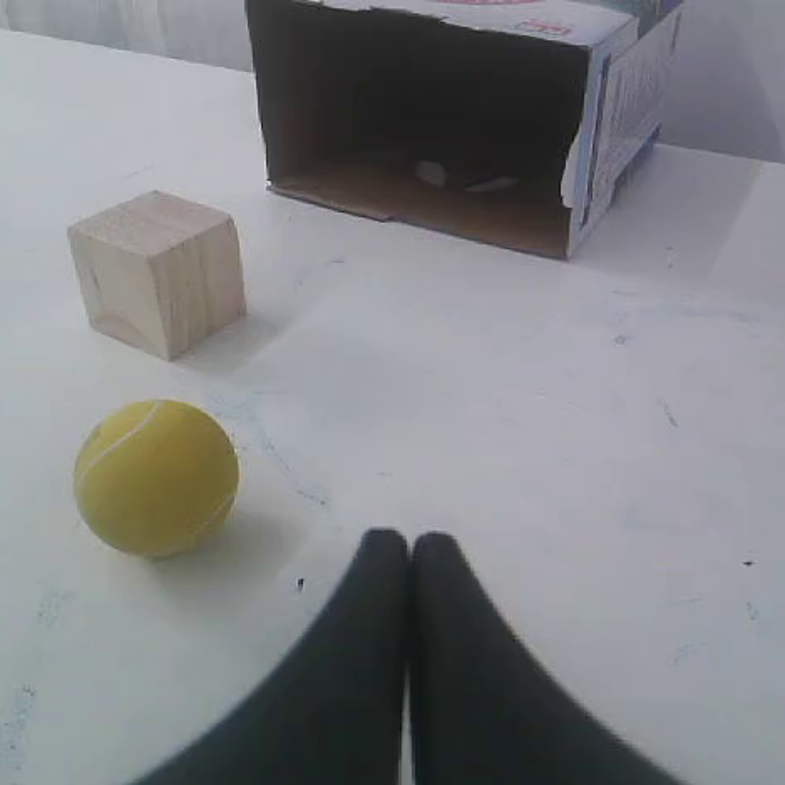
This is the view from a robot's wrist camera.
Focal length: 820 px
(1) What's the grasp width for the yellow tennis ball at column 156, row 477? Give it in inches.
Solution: Roughly 2.4 inches
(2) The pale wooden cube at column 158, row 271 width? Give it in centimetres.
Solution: Roughly 8.7 centimetres
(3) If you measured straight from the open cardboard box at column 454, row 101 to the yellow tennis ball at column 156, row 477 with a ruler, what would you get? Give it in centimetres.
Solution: Roughly 52.0 centimetres
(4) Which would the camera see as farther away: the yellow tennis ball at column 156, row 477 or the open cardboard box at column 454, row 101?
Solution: The open cardboard box
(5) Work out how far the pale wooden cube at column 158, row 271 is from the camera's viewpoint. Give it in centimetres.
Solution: Roughly 41.6 centimetres
